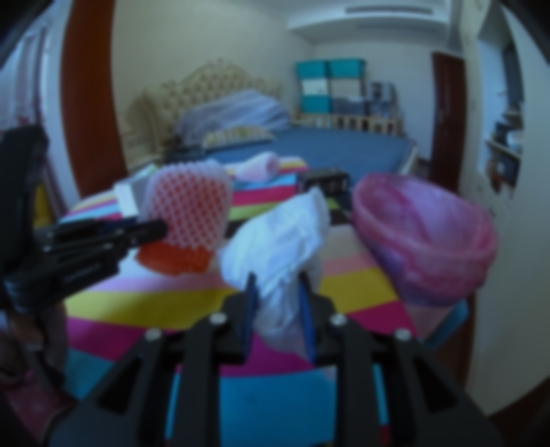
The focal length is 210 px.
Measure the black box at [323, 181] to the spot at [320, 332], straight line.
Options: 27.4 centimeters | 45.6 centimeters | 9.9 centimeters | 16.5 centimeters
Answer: 27.4 centimeters
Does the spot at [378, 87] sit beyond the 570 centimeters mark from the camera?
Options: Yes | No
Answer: No
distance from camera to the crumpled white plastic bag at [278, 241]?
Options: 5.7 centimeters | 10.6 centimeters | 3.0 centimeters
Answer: 10.6 centimeters
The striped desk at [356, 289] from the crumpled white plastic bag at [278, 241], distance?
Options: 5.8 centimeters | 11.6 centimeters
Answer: 11.6 centimeters
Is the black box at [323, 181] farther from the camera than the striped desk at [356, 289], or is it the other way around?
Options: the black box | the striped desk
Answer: the black box
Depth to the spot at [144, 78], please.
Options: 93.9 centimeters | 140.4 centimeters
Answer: 140.4 centimeters
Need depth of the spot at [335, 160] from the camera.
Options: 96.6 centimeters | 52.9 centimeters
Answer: 96.6 centimeters
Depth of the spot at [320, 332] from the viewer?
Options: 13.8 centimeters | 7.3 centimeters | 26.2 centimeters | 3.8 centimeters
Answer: 7.3 centimeters
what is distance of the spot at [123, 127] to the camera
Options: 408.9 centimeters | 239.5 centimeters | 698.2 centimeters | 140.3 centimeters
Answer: 140.3 centimeters
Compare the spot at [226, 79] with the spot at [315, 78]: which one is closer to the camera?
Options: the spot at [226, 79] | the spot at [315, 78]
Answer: the spot at [226, 79]
